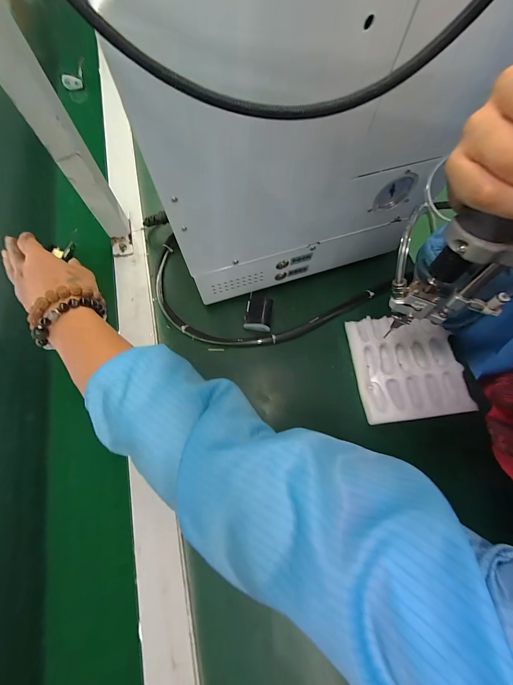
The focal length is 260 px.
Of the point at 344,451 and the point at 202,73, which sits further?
the point at 344,451

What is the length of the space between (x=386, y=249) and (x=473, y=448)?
0.297m

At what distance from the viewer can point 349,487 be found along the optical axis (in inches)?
5.90

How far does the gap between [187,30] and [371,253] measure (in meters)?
0.322

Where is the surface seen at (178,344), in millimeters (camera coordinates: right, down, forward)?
(-107, 2, 358)

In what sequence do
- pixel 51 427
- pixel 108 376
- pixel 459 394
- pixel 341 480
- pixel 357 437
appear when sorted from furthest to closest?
pixel 51 427
pixel 357 437
pixel 459 394
pixel 108 376
pixel 341 480

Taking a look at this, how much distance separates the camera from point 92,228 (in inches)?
15.88

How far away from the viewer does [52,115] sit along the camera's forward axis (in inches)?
10.08

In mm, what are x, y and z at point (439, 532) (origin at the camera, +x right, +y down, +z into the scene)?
(85, 88, 120)

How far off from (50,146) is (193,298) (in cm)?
21.8

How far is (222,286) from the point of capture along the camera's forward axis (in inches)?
13.09

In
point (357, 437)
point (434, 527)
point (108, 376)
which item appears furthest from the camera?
point (357, 437)

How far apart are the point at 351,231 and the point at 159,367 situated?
26.6cm

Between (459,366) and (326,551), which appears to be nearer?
(326,551)

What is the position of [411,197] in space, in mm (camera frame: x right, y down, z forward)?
(170, -158, 284)

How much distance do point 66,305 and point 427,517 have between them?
0.335 metres

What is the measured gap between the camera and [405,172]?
251 mm

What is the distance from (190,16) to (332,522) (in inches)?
9.87

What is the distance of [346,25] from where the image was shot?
0.454ft

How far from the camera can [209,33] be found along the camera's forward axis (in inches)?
4.88

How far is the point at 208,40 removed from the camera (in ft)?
0.413

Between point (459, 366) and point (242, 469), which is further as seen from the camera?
point (459, 366)

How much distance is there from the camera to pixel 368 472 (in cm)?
15.7
